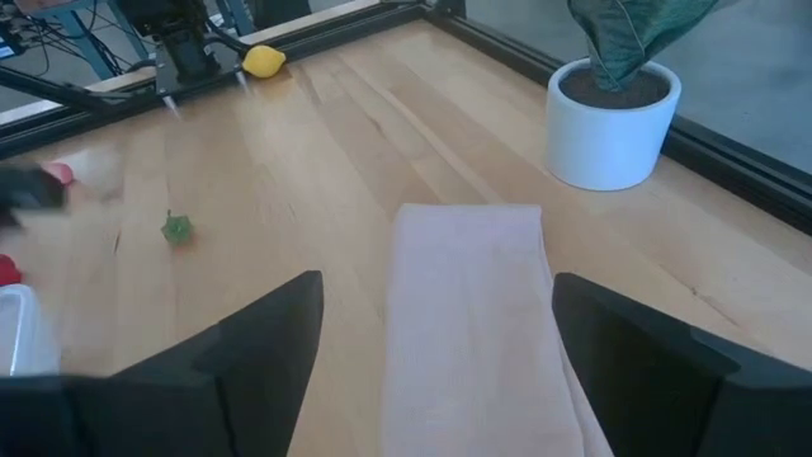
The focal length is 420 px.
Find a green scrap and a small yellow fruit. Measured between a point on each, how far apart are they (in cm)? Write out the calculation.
Green scrap: pixel (175, 229), depth ≈ 37.8 cm
Small yellow fruit: pixel (263, 59), depth ≈ 59.8 cm
Offset across the image ≈ 24.6 cm
Depth offset = 59.8 − 37.8 = 22.0 cm
Total distance = √(offset across the image² + depth offset²) = √(24.6² + 22.0²) = 33.0 cm
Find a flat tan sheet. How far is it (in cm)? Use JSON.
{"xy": [472, 319], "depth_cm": 26.9}
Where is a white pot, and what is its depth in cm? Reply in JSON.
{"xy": [612, 126], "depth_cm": 29.8}
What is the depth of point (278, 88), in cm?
57.8
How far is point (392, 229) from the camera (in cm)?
34.8
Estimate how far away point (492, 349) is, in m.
0.252
